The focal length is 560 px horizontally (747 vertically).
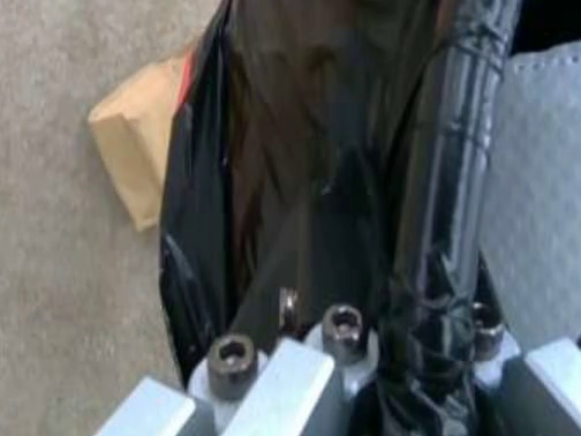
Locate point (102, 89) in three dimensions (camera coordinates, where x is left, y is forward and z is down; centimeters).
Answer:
(17.2, 52.5, -8.9)

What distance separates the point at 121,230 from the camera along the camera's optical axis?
1.637ft

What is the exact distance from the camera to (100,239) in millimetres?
489

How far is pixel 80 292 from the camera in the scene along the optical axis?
0.469 meters

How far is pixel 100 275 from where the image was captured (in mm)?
481

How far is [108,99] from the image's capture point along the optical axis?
498 mm

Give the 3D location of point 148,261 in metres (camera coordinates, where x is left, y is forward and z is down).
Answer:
(0.123, 0.503, 0.028)

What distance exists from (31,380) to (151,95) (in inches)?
7.38

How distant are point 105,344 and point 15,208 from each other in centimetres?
10.8

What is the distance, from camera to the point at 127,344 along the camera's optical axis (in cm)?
47.6

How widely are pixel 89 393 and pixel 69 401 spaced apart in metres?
0.015

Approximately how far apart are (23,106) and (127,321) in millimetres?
162

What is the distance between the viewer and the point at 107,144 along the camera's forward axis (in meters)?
0.476

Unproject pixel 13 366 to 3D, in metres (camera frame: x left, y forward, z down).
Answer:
(0.204, 0.432, 0.082)

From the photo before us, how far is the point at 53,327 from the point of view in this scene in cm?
45.3

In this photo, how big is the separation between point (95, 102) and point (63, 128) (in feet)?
0.115

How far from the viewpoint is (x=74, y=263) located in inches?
18.62
